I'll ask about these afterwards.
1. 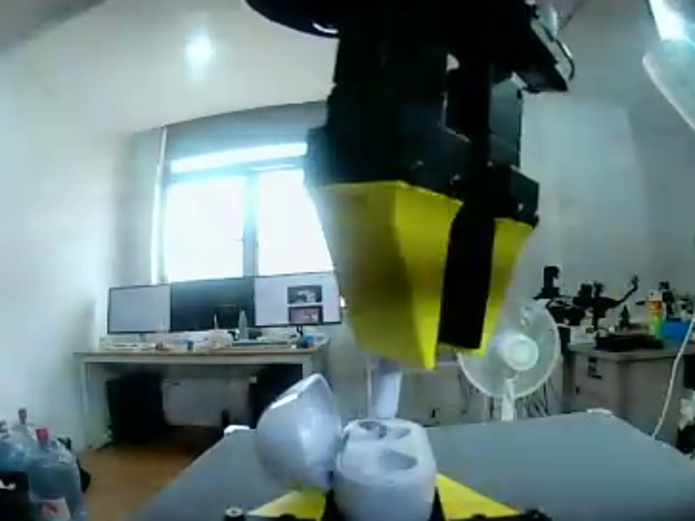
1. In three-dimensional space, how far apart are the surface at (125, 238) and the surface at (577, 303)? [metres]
about 3.27 m
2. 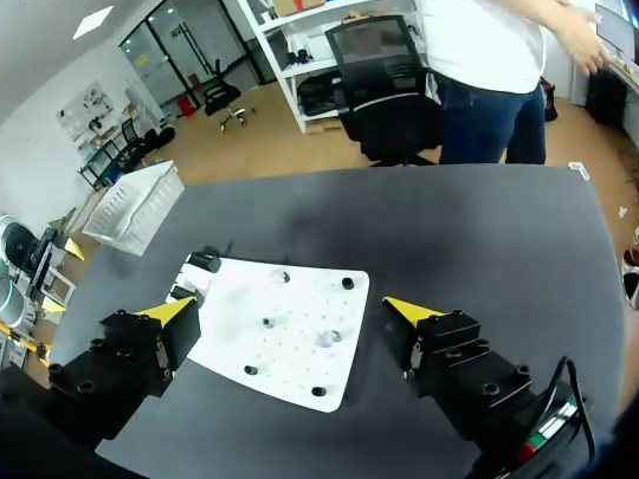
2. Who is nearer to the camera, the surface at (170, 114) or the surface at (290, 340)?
the surface at (290, 340)
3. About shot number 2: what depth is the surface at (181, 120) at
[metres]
about 3.97 m
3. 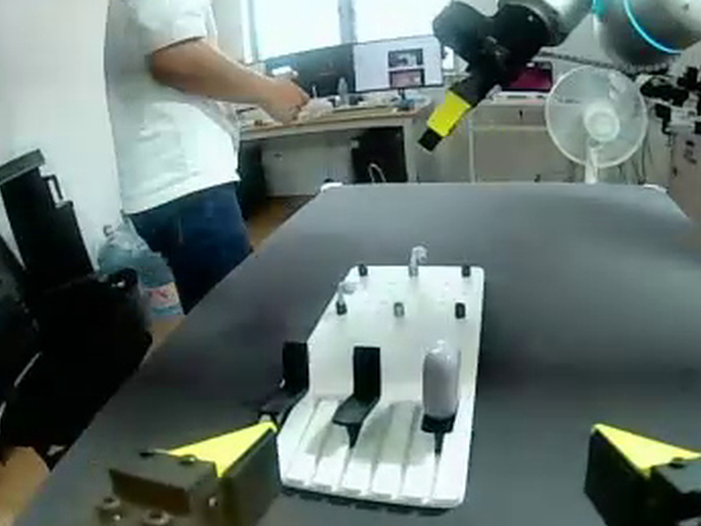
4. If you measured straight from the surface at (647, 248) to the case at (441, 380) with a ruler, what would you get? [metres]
about 0.40 m
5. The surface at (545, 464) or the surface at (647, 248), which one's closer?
the surface at (545, 464)
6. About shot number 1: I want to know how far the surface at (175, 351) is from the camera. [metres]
about 2.19 m
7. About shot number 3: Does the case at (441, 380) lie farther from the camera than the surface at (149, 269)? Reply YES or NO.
NO
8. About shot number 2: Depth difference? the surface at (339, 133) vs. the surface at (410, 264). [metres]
about 1.58 m
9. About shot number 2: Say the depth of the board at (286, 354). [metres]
about 0.25 m
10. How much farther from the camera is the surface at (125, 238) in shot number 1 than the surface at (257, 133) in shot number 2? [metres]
0.72 m
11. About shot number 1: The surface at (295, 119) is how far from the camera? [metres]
about 3.09 m
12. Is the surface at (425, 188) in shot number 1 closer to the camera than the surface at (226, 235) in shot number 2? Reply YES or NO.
YES
